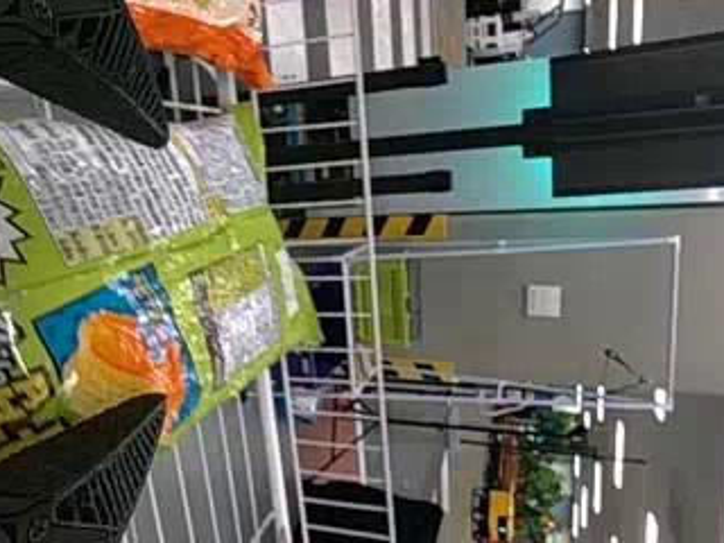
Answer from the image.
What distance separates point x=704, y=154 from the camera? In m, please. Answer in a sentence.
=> Point x=704, y=154 sits 1.09 m from the camera.
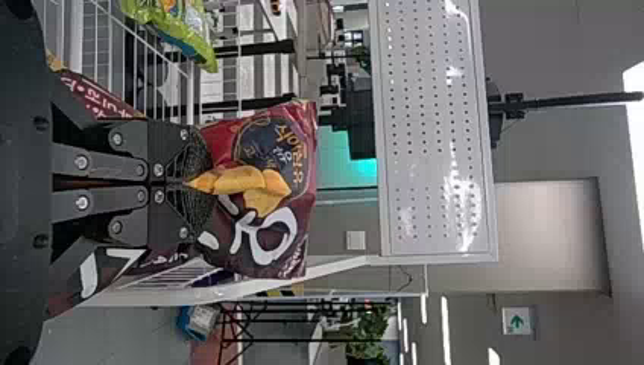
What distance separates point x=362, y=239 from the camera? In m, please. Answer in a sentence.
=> Point x=362, y=239 sits 2.22 m from the camera.
